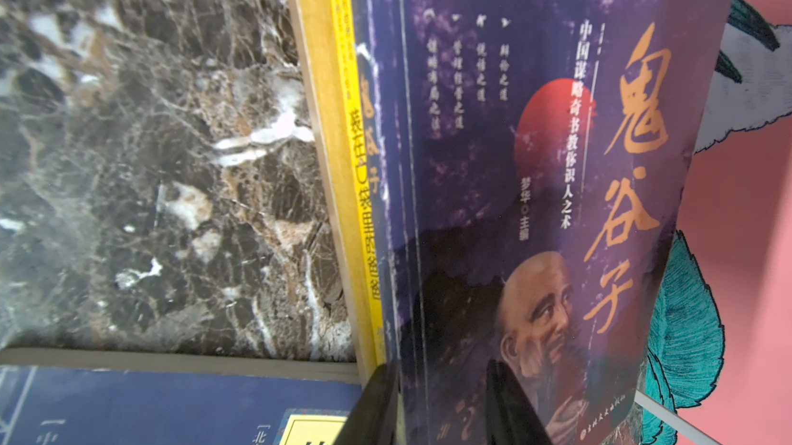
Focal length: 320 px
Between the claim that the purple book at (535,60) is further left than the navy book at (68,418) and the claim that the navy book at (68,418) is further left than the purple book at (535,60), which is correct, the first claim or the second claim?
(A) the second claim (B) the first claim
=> A
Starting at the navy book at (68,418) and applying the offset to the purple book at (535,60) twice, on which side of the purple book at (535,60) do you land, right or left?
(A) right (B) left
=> A
